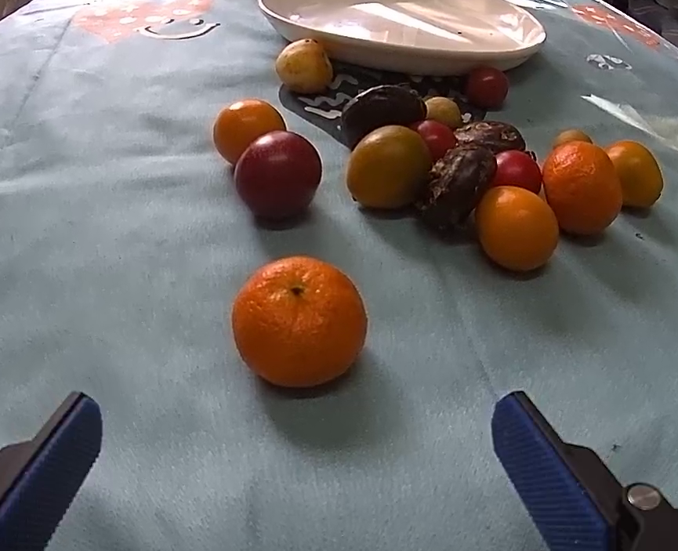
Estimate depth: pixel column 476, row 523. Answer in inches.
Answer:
The depth is 5.0 in.
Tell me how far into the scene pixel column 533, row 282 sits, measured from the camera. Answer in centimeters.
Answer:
That's 20.0 cm.
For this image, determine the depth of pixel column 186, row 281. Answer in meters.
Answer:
The depth is 0.192 m.
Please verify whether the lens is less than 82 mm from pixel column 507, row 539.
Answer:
Nope
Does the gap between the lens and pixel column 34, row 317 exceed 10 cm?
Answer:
Yep
